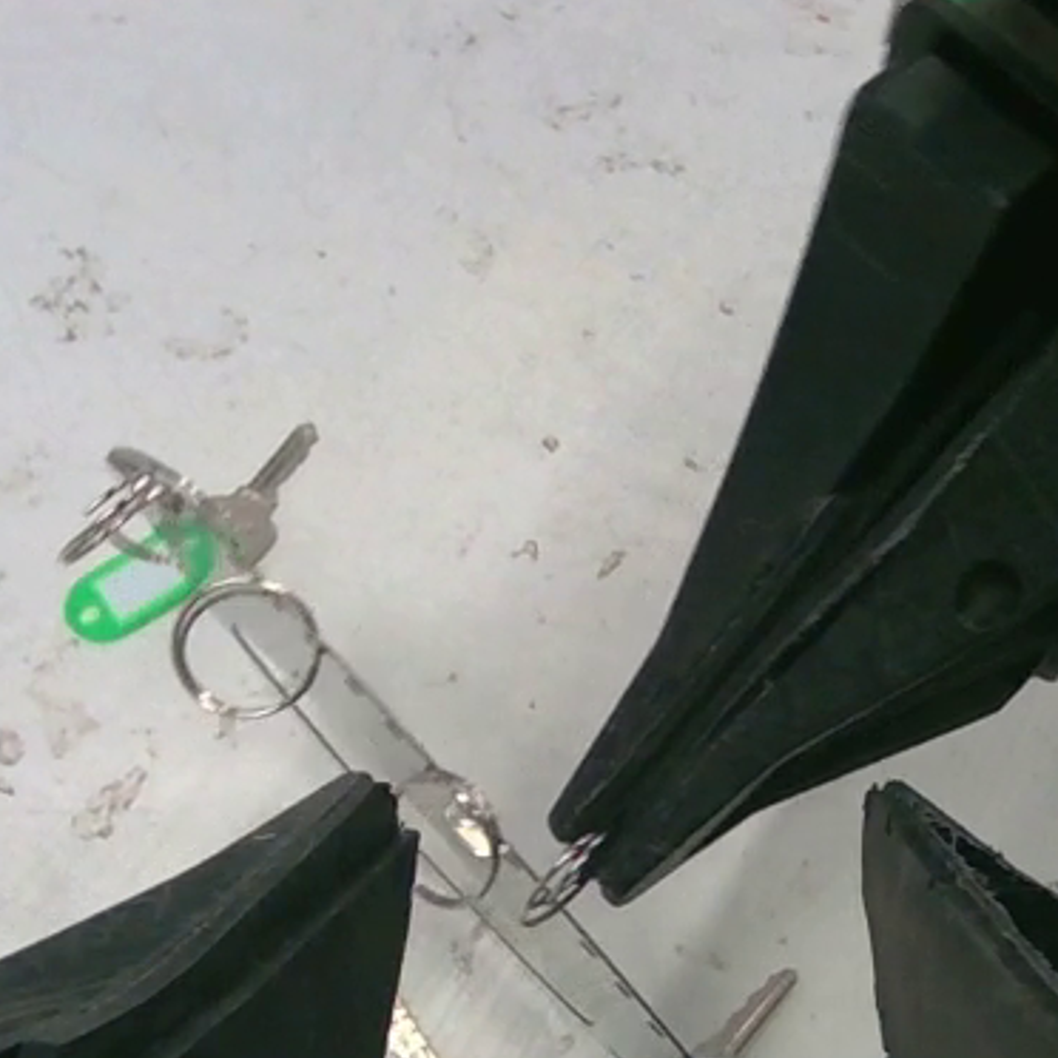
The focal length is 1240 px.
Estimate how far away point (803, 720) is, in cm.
16.7
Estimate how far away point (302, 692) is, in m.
0.324
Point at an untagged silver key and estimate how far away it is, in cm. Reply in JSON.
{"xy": [234, 510], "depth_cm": 35.1}
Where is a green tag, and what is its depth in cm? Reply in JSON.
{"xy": [135, 587], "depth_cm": 33.8}
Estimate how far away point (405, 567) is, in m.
0.349
